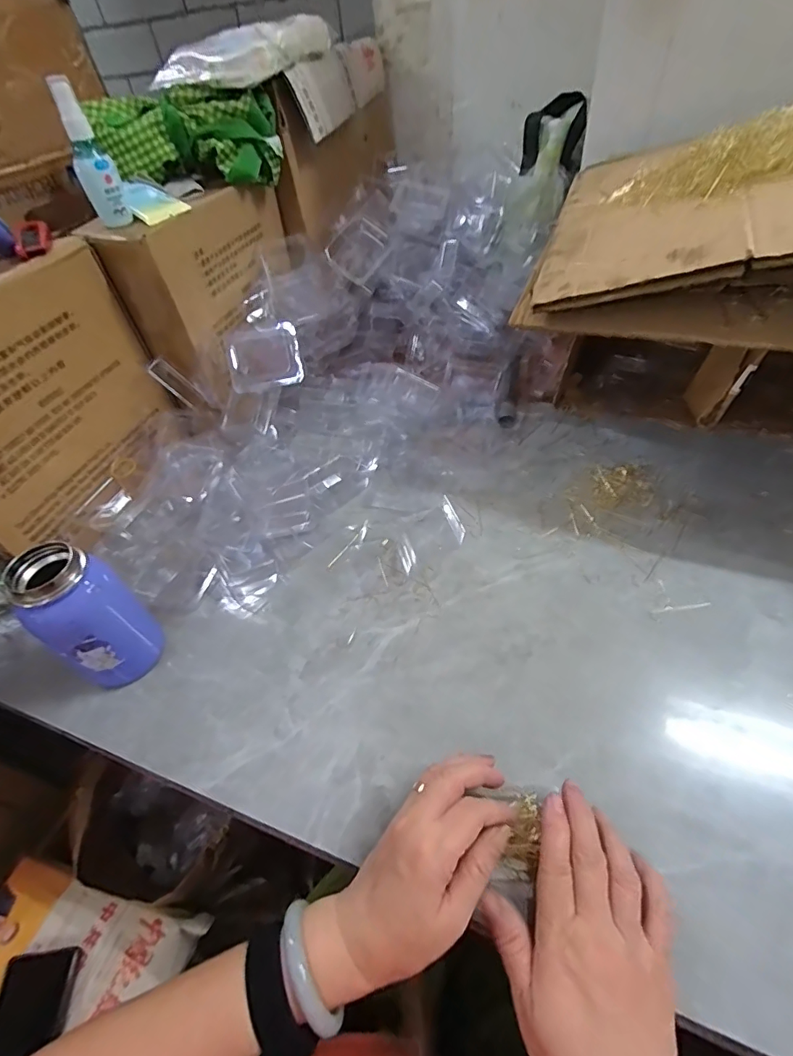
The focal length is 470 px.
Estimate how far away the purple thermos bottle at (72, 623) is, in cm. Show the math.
Edge pixels: (17, 556), (153, 668)
Actual size: about 15.5 cm
Size in pixels = sqrt((153 - 17)^2 + (668 - 556)^2) = 176 px
Distance from the camera = focal length * actual size / size in pixels = 470 * 15.5 / 176 = 41.4 cm
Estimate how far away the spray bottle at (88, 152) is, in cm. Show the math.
Edge pixels: (48, 76), (124, 227)
Actual size: about 17.4 cm
Size in pixels = sqrt((124 - 48)^2 + (227 - 76)^2) = 169 px
Distance from the camera = focal length * actual size / size in pixels = 470 * 17.4 / 169 = 48.4 cm
